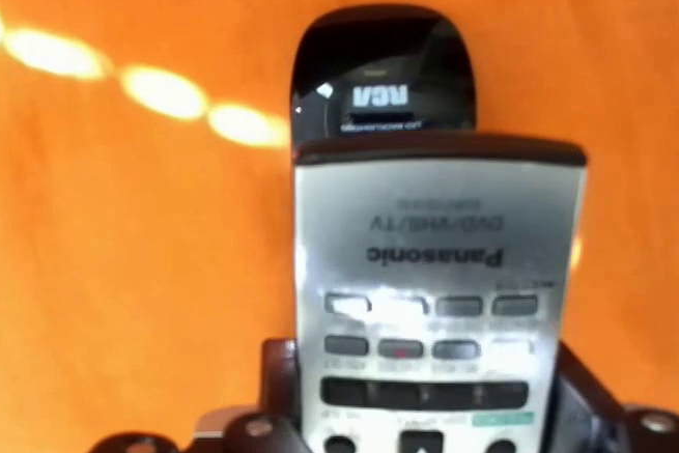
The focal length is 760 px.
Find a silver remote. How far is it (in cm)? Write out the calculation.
Position in the image: (435, 210)
Edges: (296, 323), (556, 351)
Size in the image = √((556 - 296)² + (351 - 323)²) = 262 px
Physical size ≈ 4.8 cm
Depth = focal length · physical size / size in the image = 760 · 4.8 / 262 = 13.9 cm
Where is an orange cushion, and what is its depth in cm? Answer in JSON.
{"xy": [11, 236], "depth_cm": 23.1}
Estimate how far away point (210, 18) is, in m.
0.204
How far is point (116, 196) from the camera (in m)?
0.225
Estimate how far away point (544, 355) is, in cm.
14.1
